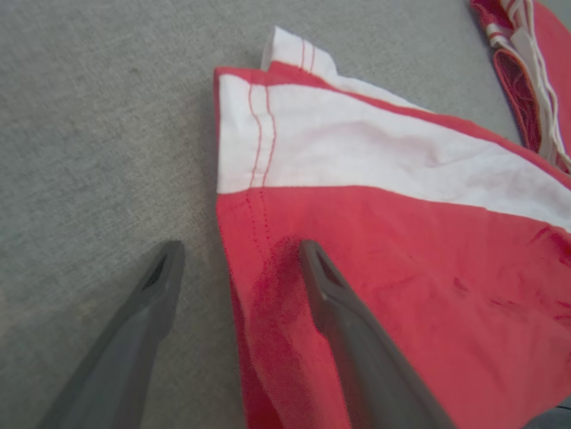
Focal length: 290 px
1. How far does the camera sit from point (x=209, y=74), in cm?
11.1 centimetres
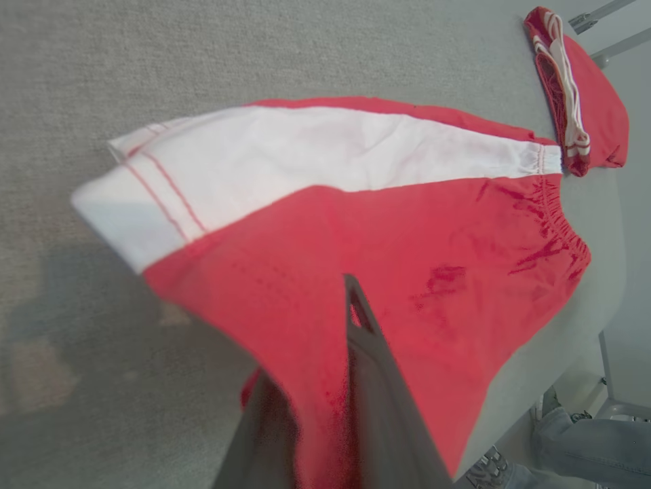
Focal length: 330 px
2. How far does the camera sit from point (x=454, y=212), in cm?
21.2 centimetres
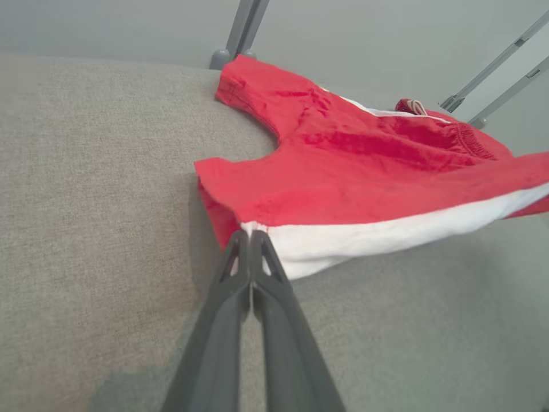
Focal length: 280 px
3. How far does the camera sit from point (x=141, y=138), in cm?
22.0 centimetres
